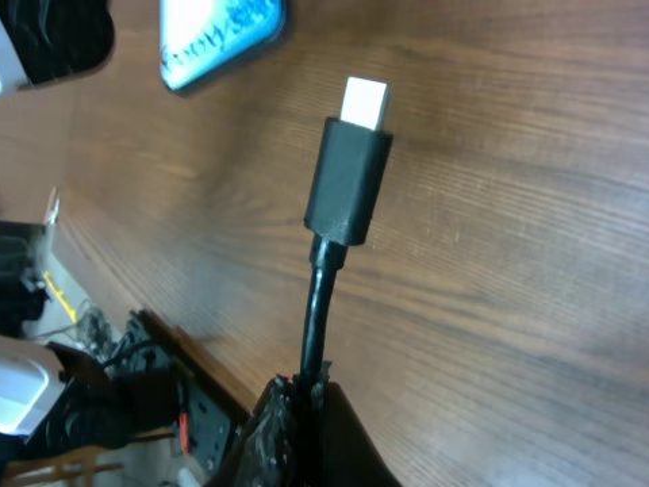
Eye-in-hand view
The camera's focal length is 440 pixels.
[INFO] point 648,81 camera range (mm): 239
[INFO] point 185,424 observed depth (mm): 464
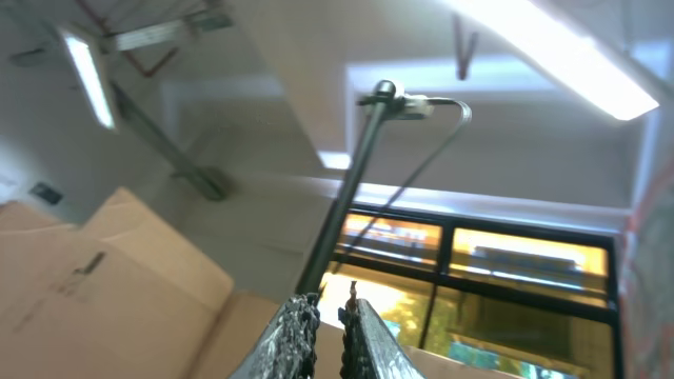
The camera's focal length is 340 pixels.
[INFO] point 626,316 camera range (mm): 2233
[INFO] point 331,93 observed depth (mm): 2685
